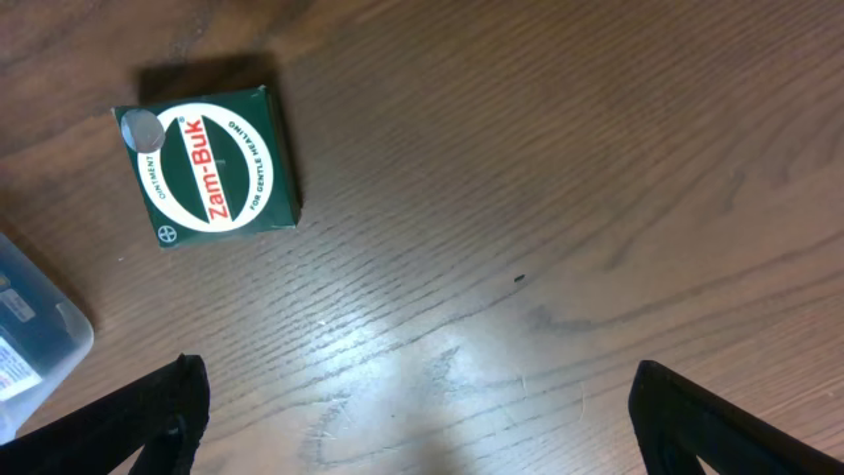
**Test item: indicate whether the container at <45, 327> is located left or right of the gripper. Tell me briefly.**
Left, judging by the image.

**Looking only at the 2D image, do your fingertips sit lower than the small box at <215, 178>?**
Yes.

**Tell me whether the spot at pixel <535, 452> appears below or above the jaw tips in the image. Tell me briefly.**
In the image, the spot at pixel <535, 452> is below the jaw tips.

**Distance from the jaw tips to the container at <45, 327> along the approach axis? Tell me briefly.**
It's 9.3cm.

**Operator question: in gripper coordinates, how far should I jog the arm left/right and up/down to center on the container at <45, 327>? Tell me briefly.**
Move the gripper 17.9cm to the left and 5.4cm down.

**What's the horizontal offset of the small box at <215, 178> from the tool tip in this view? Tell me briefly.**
Estimate: 8.7cm to the left.

